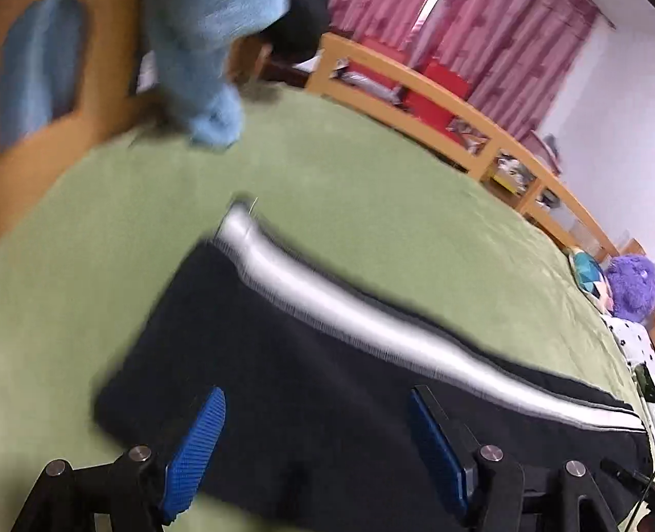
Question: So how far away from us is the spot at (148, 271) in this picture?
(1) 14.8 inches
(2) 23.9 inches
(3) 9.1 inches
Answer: 3

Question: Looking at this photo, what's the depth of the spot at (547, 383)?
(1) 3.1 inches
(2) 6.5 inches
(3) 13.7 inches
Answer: 3

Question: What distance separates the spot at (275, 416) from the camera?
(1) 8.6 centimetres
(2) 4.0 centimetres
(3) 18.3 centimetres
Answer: 3

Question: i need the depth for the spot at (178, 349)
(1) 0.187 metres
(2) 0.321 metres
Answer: 1

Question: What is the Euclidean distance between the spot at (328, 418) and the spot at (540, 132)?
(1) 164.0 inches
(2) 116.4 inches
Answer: 2

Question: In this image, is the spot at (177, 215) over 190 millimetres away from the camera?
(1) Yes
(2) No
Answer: 1

